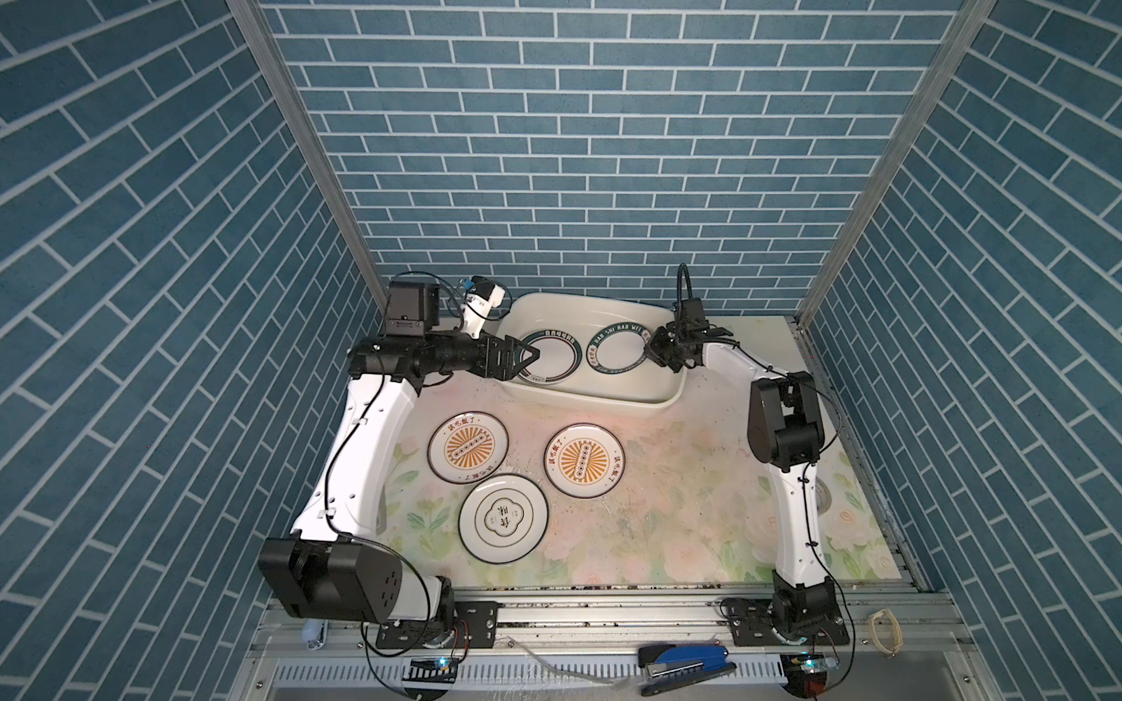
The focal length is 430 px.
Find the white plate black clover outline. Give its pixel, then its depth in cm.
(502, 518), 86.5 cm
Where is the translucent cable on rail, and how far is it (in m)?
(544, 667), 0.715 m
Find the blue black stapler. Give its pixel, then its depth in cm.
(668, 666), 69.1 cm
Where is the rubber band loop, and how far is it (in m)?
(898, 638), 0.728 m
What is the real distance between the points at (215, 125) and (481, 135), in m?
0.430
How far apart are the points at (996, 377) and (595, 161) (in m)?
0.815
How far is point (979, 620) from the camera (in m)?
0.727
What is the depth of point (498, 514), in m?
0.874
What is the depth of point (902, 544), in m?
0.893
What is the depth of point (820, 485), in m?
0.886
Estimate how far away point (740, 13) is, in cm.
72.5
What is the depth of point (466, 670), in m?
0.714
